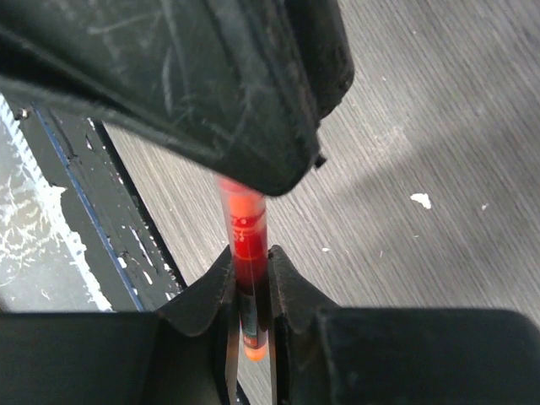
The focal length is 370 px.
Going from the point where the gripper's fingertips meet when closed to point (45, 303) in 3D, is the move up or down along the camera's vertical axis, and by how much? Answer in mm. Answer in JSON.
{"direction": "down", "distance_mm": 102}

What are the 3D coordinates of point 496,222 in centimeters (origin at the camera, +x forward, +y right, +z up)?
(17.1, 10.5, -0.9)

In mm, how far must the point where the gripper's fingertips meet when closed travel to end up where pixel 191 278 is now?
155

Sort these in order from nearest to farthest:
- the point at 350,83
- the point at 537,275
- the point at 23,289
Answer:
the point at 350,83 < the point at 537,275 < the point at 23,289

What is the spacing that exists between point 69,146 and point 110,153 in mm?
58

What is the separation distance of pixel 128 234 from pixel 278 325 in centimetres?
27.1

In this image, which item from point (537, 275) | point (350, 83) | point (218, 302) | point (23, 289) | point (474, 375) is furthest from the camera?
point (23, 289)

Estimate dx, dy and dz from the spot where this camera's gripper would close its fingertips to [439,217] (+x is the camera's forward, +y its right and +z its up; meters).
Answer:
(0.035, 0.091, 0.013)

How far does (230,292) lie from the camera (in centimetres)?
9.7

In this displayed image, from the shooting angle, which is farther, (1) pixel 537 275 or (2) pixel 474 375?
(1) pixel 537 275

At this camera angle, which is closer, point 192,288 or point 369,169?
point 192,288

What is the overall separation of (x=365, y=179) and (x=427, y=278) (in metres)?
0.062

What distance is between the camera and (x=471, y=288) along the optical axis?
183 millimetres

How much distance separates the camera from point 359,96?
0.623 feet

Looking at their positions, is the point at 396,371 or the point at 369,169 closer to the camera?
the point at 396,371

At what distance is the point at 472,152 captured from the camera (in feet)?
0.558

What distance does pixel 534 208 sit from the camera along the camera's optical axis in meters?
0.163

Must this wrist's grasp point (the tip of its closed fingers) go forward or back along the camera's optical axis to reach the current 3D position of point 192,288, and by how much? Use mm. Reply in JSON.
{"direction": "back", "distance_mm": 53}

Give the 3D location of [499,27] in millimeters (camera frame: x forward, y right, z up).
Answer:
(154, 95, 73)

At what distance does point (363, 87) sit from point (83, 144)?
0.830 feet

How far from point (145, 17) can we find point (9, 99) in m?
0.413

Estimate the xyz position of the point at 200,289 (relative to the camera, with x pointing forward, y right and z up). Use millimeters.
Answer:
(94, -18, -23)

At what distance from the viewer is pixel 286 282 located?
3.94 inches

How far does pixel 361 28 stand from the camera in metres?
0.182

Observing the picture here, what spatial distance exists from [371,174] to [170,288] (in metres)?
0.196

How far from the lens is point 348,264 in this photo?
0.215 m

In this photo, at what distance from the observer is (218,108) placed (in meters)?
0.048
